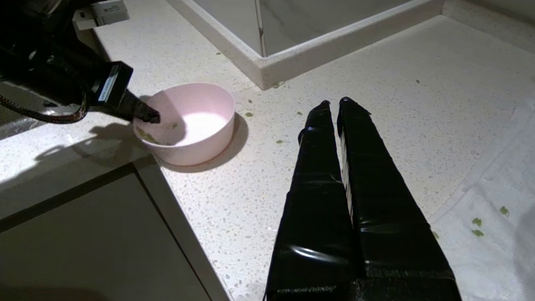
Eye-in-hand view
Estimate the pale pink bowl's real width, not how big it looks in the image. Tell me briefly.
Maybe 11.7 centimetres.
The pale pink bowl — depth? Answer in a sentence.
Its depth is about 47.3 centimetres.
